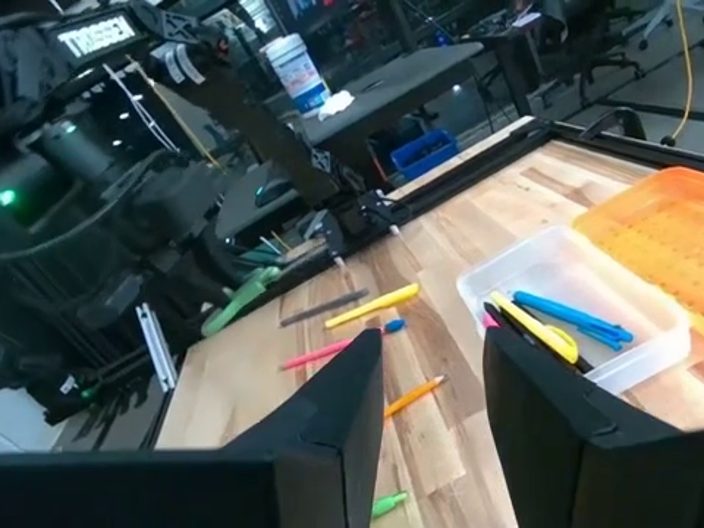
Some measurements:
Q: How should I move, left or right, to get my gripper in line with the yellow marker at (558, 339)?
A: The yellow marker at (558, 339)? right.
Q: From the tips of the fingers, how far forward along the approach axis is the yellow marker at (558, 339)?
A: Roughly 10.0 inches ahead of the tips.
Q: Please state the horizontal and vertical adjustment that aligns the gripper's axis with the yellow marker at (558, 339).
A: The gripper should go 5.2 inches to the right and 5.7 inches down.
